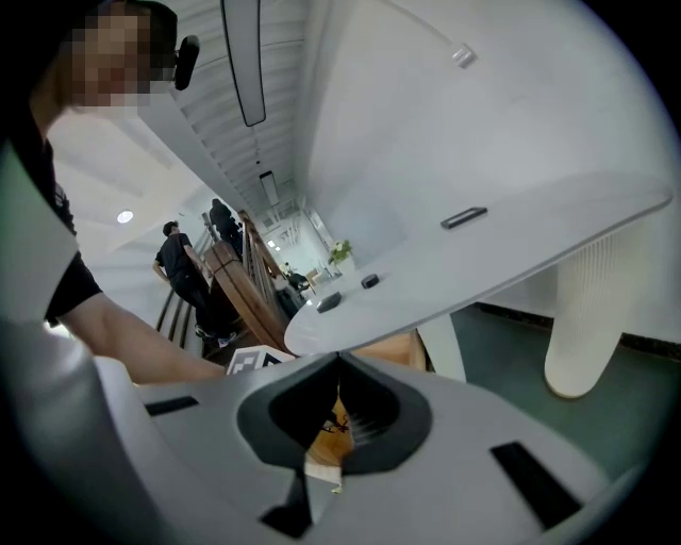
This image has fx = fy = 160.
farther from lens, pixel [336, 207] or pixel [235, 280]:
Pixel [336, 207]
farther from lens, pixel [345, 342] or pixel [347, 184]:
Pixel [347, 184]
farther from lens, pixel [388, 213] or pixel [404, 268]:
Pixel [388, 213]
dist pixel [388, 213] to pixel [347, 184]:
60.1 cm
